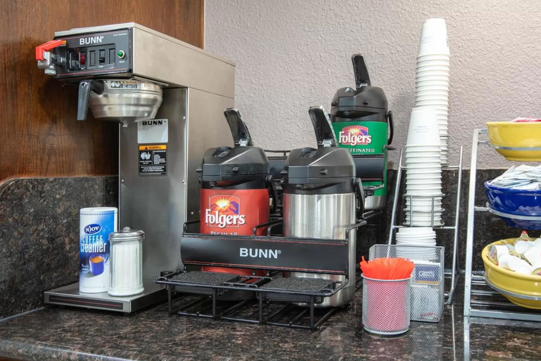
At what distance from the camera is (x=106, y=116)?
1343 mm

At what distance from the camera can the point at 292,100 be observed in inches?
70.7

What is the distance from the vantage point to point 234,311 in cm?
122

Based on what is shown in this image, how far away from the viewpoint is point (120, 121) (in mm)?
1412

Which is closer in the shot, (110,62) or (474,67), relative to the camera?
(110,62)

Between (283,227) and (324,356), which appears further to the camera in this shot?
(283,227)

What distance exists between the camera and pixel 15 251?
1207 millimetres

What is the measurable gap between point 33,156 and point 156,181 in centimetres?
32

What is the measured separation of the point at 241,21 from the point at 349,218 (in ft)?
3.21

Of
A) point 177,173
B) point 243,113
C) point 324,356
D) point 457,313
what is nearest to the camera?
point 324,356

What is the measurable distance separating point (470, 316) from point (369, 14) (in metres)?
1.01

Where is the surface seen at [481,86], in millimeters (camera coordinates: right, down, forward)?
(637, -282, 1555)

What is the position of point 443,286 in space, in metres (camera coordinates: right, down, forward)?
(0.39, 0.24, 1.16)

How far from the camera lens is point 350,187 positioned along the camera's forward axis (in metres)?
1.20

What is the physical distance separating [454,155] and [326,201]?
0.60 m

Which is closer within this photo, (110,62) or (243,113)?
(110,62)

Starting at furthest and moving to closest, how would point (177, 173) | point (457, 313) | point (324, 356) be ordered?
point (177, 173) > point (457, 313) > point (324, 356)

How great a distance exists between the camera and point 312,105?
178cm

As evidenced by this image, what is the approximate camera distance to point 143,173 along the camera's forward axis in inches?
57.3

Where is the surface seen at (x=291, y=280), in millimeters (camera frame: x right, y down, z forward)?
(47, 223, 1156)

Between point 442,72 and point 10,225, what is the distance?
117 cm

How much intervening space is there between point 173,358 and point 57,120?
724 mm

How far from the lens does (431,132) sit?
1.38 meters
